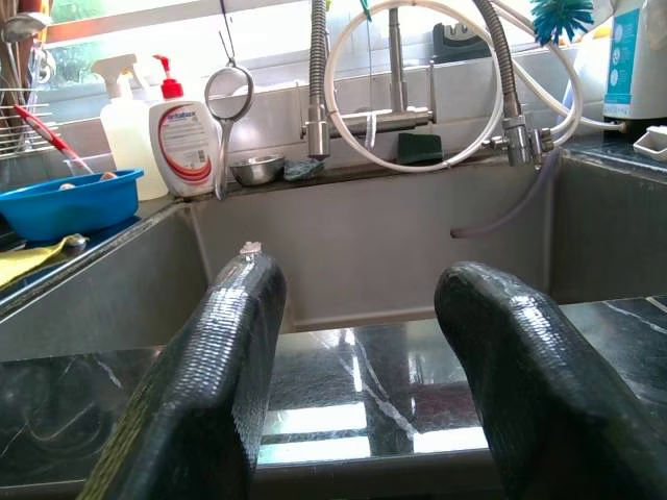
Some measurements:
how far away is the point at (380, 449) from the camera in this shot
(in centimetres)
12.7 centimetres

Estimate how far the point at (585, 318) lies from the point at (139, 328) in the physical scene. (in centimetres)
42.0 centimetres

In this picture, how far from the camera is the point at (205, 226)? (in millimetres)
616 millimetres

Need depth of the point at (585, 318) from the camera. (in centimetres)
17.2 centimetres

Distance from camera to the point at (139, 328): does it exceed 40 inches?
no

